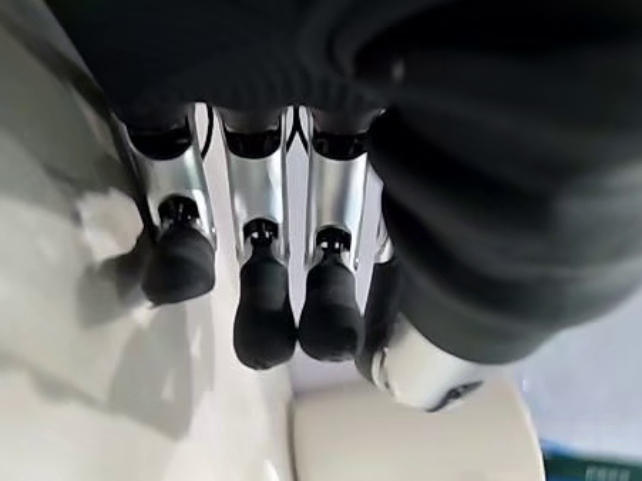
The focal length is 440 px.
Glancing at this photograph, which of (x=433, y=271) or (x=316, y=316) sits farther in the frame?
(x=316, y=316)

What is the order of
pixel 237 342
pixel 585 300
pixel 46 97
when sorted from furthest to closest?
pixel 237 342 > pixel 46 97 > pixel 585 300

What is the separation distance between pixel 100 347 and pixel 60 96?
0.049 meters

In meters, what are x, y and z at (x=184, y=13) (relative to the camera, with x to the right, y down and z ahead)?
(-0.019, -0.031, 0.066)

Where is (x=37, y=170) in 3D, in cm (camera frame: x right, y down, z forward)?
(-4.8, -1.2, 7.7)

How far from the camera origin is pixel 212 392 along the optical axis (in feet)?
0.455

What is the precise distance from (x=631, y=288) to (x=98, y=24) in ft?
0.280

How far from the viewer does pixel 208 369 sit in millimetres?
141

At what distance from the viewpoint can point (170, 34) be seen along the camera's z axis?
7.1 cm

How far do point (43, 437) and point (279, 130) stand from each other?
0.094m

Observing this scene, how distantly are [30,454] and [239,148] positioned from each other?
8.9 centimetres

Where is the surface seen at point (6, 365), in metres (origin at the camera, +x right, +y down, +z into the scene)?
(-0.044, 0.017, 0.059)

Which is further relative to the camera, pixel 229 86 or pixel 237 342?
pixel 237 342

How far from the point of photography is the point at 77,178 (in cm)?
8.9

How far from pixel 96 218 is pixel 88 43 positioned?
0.033 meters

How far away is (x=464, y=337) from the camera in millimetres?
77

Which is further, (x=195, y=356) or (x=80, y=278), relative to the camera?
(x=195, y=356)

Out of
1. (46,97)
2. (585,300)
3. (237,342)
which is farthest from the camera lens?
(237,342)

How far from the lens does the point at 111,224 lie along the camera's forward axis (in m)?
0.099

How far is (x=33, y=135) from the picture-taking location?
0.078 metres

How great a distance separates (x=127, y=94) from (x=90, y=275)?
3.5 centimetres

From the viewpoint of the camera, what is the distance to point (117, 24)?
7.1cm

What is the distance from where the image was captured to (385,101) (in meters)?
0.067
